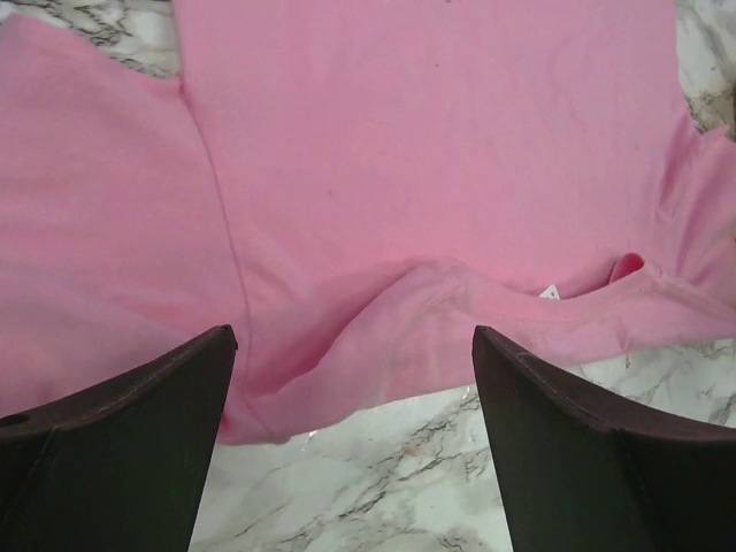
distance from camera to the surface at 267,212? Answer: The surface at 267,212 has a depth from the camera of 23.6 centimeters.
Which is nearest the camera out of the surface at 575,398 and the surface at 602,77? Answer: In this photo, of the surface at 575,398 and the surface at 602,77, the one closer to the camera is the surface at 575,398.
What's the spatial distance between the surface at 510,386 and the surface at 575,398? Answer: From the surface at 510,386 to the surface at 575,398 it is 2.6 centimeters.
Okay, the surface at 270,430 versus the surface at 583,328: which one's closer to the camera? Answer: Depth-wise, of the surface at 270,430 and the surface at 583,328, the nearer is the surface at 270,430.
